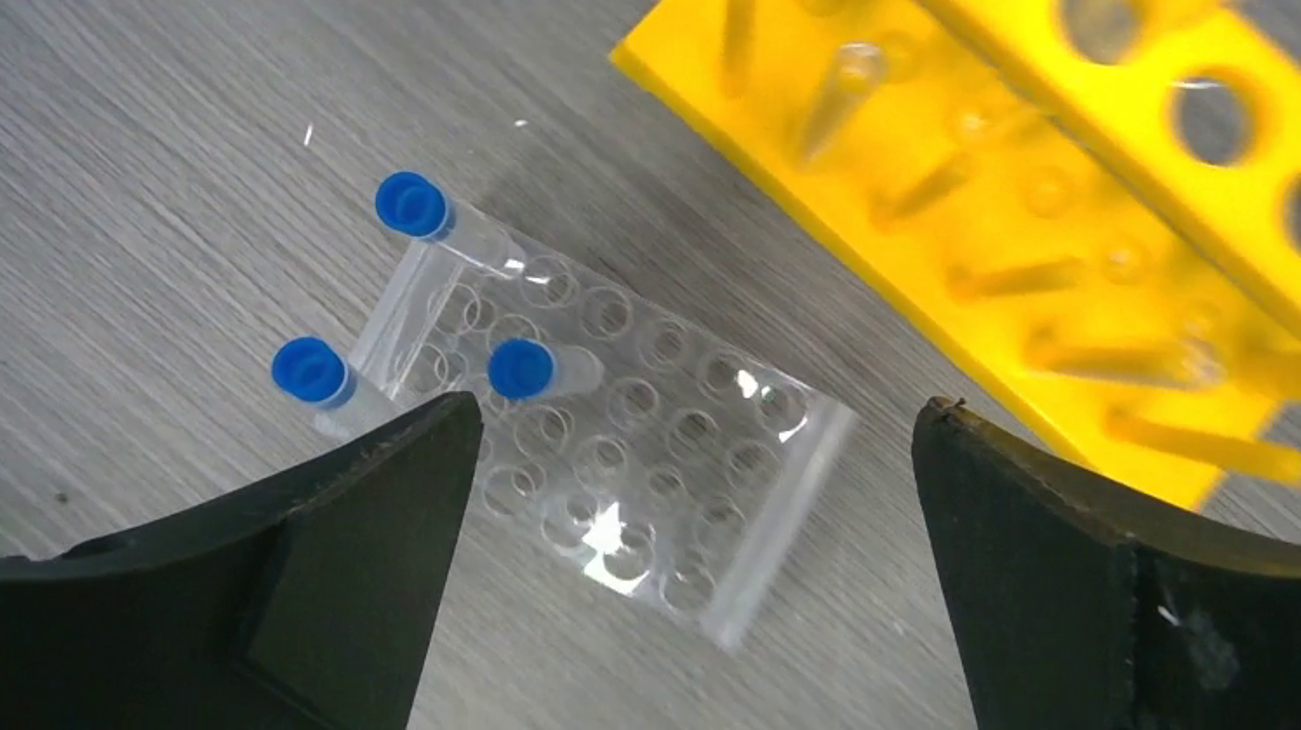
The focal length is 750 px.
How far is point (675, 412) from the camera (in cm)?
23.8
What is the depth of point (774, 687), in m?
0.241
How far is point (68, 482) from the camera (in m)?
0.239
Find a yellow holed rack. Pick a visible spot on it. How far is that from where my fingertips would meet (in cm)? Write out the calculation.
Where the fingertips would meet: at (688, 413), depth ≈ 14.9 cm
Yellow holed rack: at (787, 65), depth ≈ 23.4 cm
Forward = object depth - fingertip depth = 23.4 - 14.9 = 8.5 cm
Right of the fingertips ≈ 2.9 cm
Down from the fingertips ≈ -9.8 cm
Straight-line distance = sqrt(forward^2 + right^2 + down^2) = sqrt(8.5^2 + 2.9^2 + (-9.8)^2) = 13.3 cm
